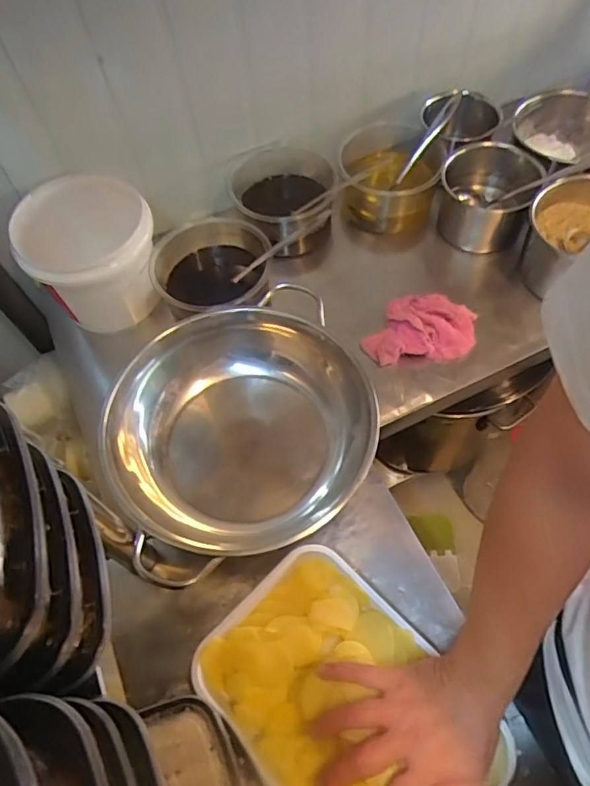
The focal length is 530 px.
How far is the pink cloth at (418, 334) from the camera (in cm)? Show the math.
Edge pixels: (360, 342), (475, 333)
True size ≈ 17.0 cm
Apparent size = √((475 − 360)² + (342 − 333)²) = 115 px
Distance from the camera = focal length × true size ÷ apparent size = 530 × 17.0 ÷ 115 = 78.3 cm
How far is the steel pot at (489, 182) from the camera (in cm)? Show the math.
Edge pixels: (491, 141), (491, 253)
True size ≈ 18.4 cm
Apparent size = 253 − 141 = 112 px
Distance from the camera = focal length × true size ÷ apparent size = 530 × 18.4 ÷ 112 = 87.1 cm
